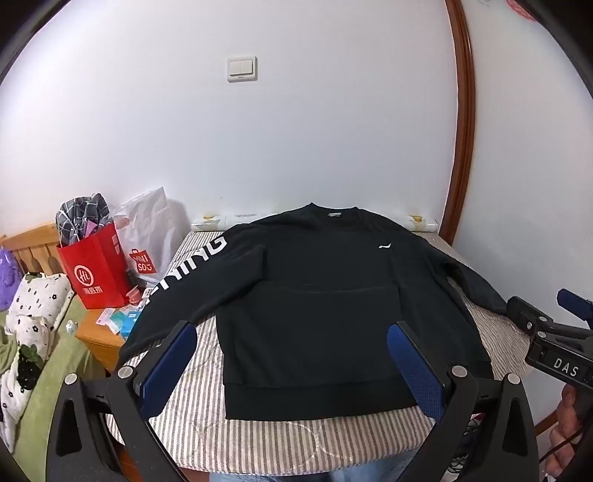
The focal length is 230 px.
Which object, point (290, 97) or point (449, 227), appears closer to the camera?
point (290, 97)

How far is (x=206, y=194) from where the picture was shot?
0.662 meters

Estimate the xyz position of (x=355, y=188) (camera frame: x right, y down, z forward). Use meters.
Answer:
(0.194, -0.207, 0.669)

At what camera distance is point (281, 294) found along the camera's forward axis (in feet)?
1.491

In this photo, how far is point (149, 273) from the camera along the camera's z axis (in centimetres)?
62.9

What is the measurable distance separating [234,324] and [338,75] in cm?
66.7

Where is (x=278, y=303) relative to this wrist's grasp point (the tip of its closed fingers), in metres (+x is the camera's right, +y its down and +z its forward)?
(-0.028, 0.056, 0.304)

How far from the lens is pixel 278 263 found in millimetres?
550

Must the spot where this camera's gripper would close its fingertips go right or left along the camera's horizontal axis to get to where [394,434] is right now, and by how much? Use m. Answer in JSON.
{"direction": "right", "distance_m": 0.136}

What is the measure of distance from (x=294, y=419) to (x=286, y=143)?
0.636 metres

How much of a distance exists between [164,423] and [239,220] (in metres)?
0.584

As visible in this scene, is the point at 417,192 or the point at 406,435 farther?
the point at 417,192

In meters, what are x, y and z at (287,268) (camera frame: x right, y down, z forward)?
(-0.013, 0.029, 0.533)

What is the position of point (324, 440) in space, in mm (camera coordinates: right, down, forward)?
(40, 235, 220)

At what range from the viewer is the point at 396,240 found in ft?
2.027

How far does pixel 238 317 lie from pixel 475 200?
82.7 cm

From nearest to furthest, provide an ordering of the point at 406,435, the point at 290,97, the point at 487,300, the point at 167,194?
the point at 406,435 < the point at 487,300 < the point at 290,97 < the point at 167,194

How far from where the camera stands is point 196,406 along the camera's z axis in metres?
0.256

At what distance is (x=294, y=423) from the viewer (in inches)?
9.58

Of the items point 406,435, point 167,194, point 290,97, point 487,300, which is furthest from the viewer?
point 167,194

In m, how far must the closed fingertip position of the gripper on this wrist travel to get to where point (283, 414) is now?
0.218

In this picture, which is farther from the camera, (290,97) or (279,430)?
(290,97)

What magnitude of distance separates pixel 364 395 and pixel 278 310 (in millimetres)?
217

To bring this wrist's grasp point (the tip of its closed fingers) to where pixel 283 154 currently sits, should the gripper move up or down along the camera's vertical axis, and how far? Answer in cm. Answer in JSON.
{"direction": "up", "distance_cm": 32.5}

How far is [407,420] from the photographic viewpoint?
22.8 cm

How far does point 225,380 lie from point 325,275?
1.010 ft

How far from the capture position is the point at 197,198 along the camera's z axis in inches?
26.28
